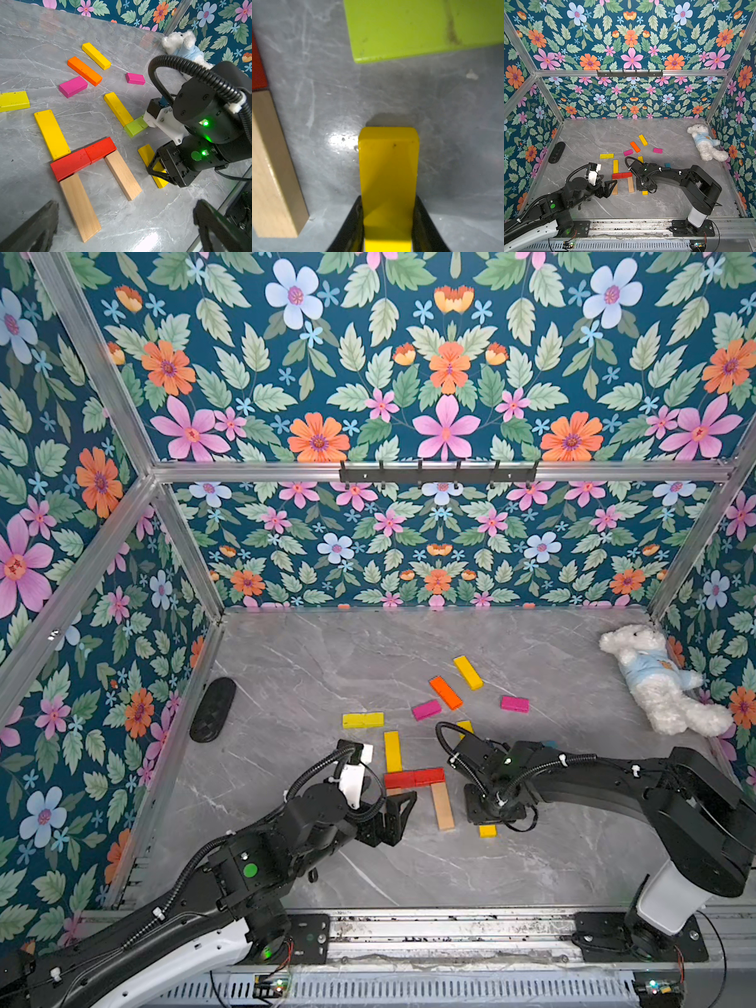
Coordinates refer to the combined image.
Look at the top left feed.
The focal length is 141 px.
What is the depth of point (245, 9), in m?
0.54
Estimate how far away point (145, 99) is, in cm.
43.4
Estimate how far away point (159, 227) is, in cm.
26.9
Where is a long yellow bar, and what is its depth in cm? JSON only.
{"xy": [51, 134], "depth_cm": 25.1}
